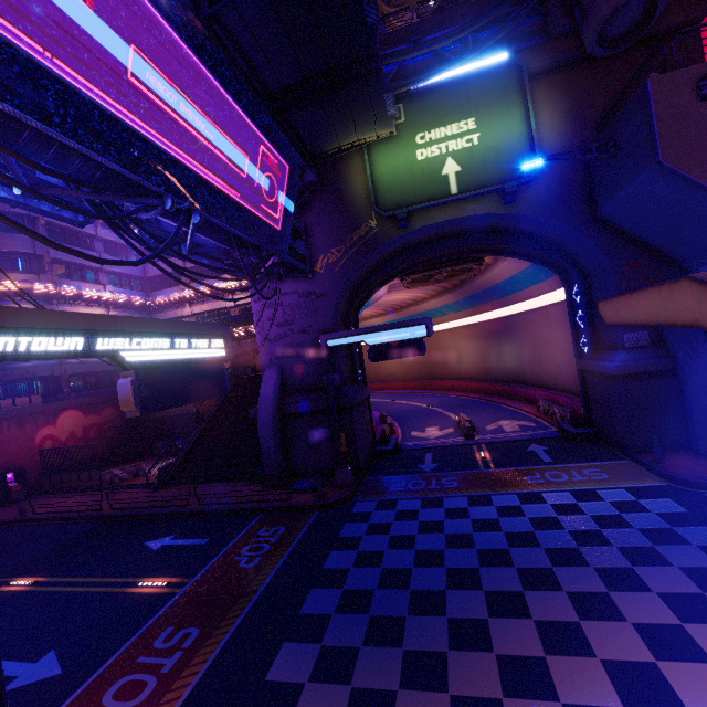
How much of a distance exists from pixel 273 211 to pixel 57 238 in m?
27.1

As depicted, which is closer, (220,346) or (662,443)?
(220,346)

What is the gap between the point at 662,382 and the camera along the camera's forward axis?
598 inches

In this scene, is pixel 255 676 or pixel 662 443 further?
pixel 662 443

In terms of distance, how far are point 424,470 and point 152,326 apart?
49.1 feet

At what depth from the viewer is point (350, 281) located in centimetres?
1964

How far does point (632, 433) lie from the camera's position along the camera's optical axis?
15.5 metres

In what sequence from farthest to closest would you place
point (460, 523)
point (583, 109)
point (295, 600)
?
point (583, 109) > point (460, 523) > point (295, 600)

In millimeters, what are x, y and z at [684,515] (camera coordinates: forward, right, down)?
(10633, 9952, 4868)

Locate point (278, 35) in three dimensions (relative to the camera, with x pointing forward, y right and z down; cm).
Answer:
(1039, -219, -934)

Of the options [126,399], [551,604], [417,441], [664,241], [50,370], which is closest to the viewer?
[126,399]

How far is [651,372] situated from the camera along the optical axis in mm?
15281

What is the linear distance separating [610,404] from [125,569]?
21435mm

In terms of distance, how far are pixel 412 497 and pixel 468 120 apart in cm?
1722

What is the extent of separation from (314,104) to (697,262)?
649 inches

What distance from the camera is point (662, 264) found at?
50.6 ft

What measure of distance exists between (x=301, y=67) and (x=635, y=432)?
63.9ft

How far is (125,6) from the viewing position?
22.9 ft

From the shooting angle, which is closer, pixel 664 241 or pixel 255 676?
pixel 255 676

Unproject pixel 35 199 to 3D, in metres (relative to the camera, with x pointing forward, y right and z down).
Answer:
(7.61, -6.84, -3.32)

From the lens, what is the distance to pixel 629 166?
506 inches

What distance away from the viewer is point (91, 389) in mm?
30234

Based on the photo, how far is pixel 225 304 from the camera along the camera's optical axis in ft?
115
